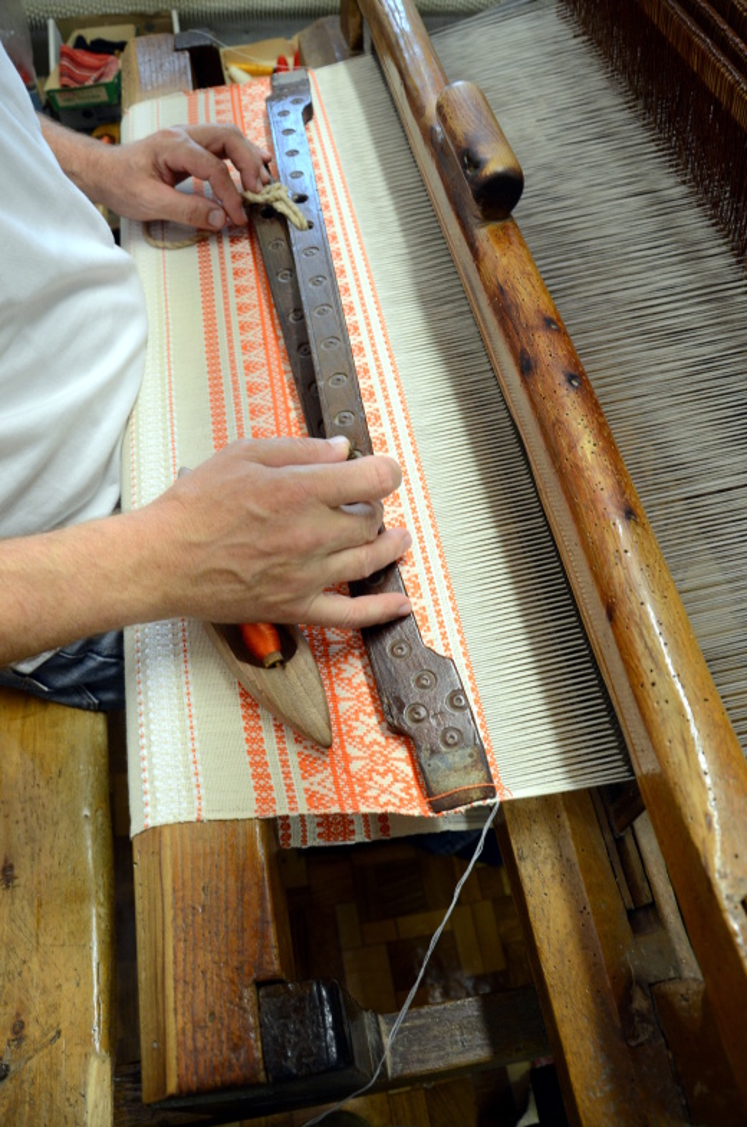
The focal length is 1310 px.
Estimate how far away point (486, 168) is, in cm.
87.5
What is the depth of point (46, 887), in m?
0.88
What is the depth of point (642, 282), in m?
0.98
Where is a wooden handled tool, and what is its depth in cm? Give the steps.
Pixel: (275, 674)
Edge pixels: (180, 470), (329, 745)
Size in the image = √((329 − 180)² + (745 − 470)²) = 313 px
True size ≈ 20.0 cm
Depth = focal length × true size ÷ size in the image = 1310 × 20.0 ÷ 313 = 83.7 cm
